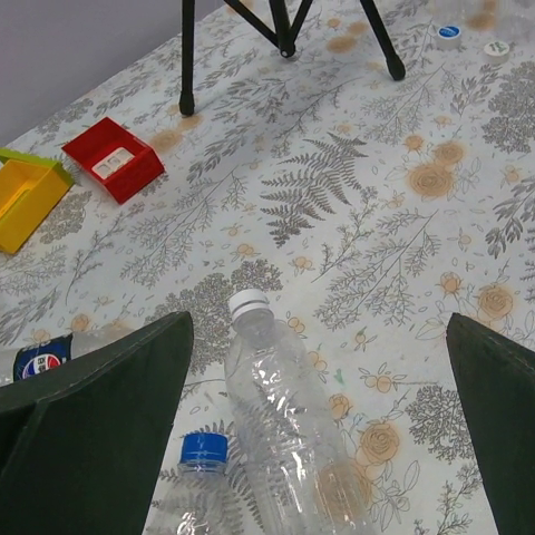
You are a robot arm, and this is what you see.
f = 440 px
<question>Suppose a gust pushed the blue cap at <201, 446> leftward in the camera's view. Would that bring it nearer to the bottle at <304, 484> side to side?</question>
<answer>no</answer>
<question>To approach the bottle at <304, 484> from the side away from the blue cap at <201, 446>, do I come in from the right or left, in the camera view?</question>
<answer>right</answer>
